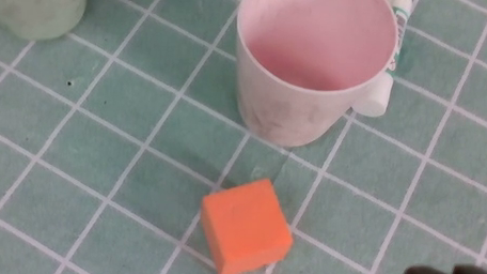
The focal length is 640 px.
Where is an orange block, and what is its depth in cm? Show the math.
Location: (247, 227)
Edge pixels: (233, 187), (258, 268)
Apparent size = sqrt((258 - 233)^2 + (268 - 187)^2) = 85 px
True size ≈ 4.7 cm
Depth = focal length * true size / apparent size = 640 * 4.7 / 85 = 35.4 cm
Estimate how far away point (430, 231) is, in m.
0.37
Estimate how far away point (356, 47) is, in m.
0.36
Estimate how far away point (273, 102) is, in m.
0.33
